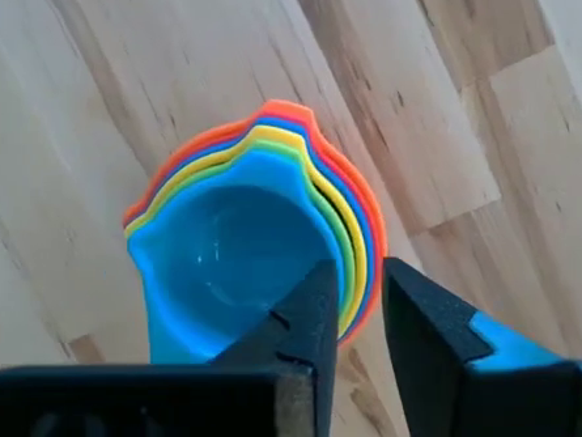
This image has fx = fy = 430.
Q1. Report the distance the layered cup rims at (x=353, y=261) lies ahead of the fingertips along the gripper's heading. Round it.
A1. 2 centimetres.

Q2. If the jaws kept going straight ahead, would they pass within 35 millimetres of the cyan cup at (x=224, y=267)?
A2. No.

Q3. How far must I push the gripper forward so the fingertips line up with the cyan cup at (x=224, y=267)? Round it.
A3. 3 centimetres.

